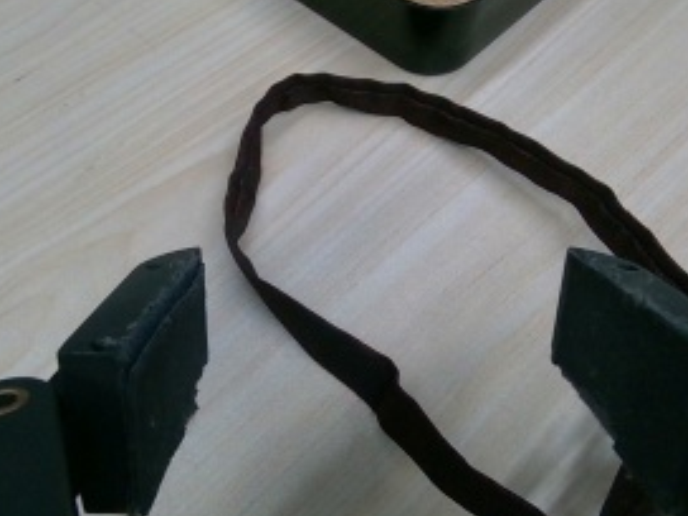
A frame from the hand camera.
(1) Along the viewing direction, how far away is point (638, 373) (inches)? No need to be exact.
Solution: 3
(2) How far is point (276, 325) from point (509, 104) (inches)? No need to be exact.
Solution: 5
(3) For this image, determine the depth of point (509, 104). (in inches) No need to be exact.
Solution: 8
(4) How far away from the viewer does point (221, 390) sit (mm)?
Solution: 155
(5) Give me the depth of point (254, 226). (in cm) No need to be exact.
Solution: 18
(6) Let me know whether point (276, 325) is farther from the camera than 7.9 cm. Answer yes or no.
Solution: yes
